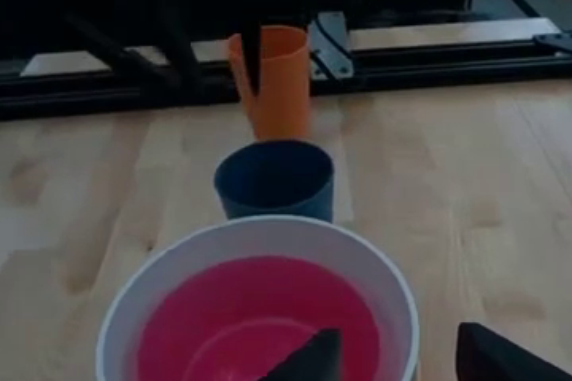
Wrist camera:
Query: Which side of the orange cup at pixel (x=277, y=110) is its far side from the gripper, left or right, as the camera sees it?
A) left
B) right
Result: A
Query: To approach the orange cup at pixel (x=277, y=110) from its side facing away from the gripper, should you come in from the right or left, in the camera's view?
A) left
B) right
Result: A
